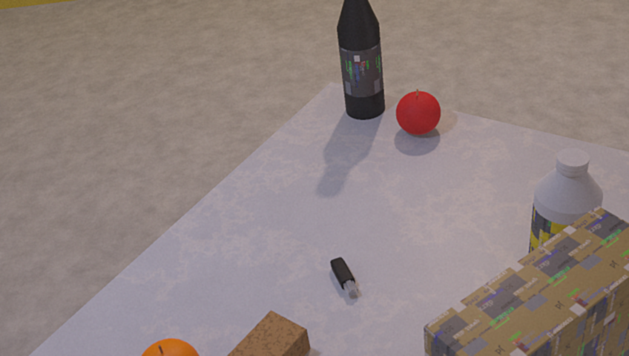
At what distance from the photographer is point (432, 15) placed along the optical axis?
2629 millimetres

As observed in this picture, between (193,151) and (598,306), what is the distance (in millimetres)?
1749

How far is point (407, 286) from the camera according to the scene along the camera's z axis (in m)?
0.771

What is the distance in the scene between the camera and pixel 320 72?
2402mm

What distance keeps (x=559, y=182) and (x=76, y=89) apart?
2.166m

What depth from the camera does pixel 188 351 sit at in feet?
2.212

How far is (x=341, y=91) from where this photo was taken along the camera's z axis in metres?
1.107

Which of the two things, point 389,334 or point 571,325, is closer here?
point 571,325

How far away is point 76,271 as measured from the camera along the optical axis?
177.0 centimetres

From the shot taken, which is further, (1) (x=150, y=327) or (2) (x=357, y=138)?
(2) (x=357, y=138)

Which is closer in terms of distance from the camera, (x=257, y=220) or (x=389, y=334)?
(x=389, y=334)

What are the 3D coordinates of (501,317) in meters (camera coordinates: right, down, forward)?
(0.125, 0.093, 0.467)

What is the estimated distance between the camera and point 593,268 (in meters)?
0.490

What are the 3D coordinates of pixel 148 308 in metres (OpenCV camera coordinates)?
(-0.188, 0.148, 0.794)

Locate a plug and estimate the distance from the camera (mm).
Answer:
(344, 276), 777 mm

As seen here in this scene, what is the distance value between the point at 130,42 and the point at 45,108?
19.25 inches

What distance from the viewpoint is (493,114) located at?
2080 mm

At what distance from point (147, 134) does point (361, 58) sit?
1.390 m
